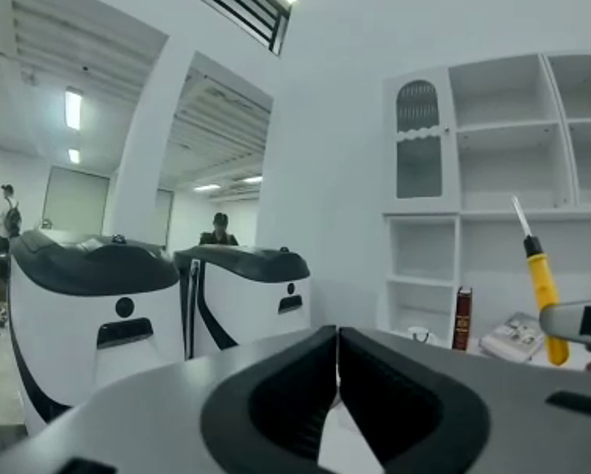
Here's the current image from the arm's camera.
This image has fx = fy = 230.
> What's the as-the-crow-flies distance from the screwdriver near (541, 290) to the spot at pixel (224, 147)? Tell me briefly.
~429.7 centimeters
> What's the range from the camera to the spot at pixel (474, 129)? Tell me briefly.
67.6 centimeters.
> Camera distance of the spot at pixel (268, 252)? Tell me briefly.
110.7 centimeters.
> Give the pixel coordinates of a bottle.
No bottle in view, so I can't say.
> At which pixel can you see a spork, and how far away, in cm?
I don't see any spork in this image.
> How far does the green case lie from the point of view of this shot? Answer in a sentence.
I don't see the green case anywhere in the frame.
